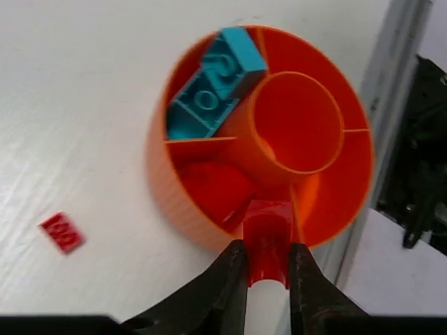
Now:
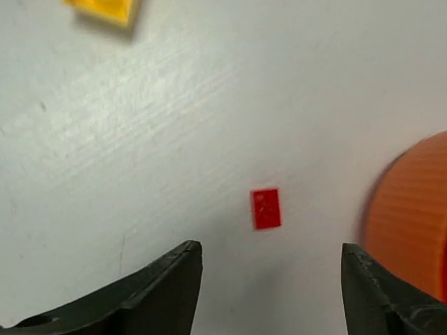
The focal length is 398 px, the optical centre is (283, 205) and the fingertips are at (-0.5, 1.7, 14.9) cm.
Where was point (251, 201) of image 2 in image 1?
[45, 235]
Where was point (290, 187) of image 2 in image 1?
[70, 204]
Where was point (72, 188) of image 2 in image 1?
out of view
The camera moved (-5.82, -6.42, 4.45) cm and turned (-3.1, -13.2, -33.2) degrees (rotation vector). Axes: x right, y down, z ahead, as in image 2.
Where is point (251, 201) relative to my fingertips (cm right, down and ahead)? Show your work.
Match in image 1: (45, 235)
Lens distortion: small
Corrected for the turn = (45, 235) rotated by (3.1, 13.2, 33.2) degrees = (176, 114)
Shift in y = 114 - 201 = -87 px
Pixels from centre = 114 - 205 = -91 px
Depth = (focal length · move down - pixels from centre · move ahead) / shift = (398 · (-6.42) - (-91) · 4.45) / (-87) = (-2555.16 - (-404.95)) / (-87) = -2150.21 / (-87) = 24.7 cm
Right of the camera = (x - centre x) · depth / focal length = (251 - 283) · 24.7 / 398 = -2.0 cm
Down from the camera = (y - centre y) · depth / focal length = (201 - 205) · 24.7 / 398 = -0.2 cm
Offset = (right, down, depth) - fingertips = (-2.0, -0.2, 24.7) - (-0.5, 1.7, 14.9) = (-1.5, -1.9, 9.8) cm
If I closed now, would that point be between the fingertips? no
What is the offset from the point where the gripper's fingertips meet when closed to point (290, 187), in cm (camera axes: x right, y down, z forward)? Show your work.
Match in image 1: (70, 204)
Lens distortion: small
Corrected for the turn = (70, 204) rotated by (3.1, 13.2, 33.2) degrees = (208, 101)
Shift in y = 101 - 187 = -86 px
Pixels from centre = 101 - 205 = -104 px
Depth = (focal length · move down - pixels from centre · move ahead) / shift = (398 · (-6.42) - (-104) · 4.45) / (-86) = (-2555.16 - (-462.8)) / (-86) = -2092.36 / (-86) = 24.3 cm
Right of the camera = (x - centre x) · depth / focal length = (290 - 283) · 24.3 / 398 = 0.4 cm
Down from the camera = (y - centre y) · depth / focal length = (187 - 205) · 24.3 / 398 = -1.1 cm
Offset = (right, down, depth) - fingertips = (0.4, -1.1, 24.3) - (-0.5, 1.7, 14.9) = (0.9, -2.8, 9.4) cm
If I closed now, would that point be between the fingertips? no
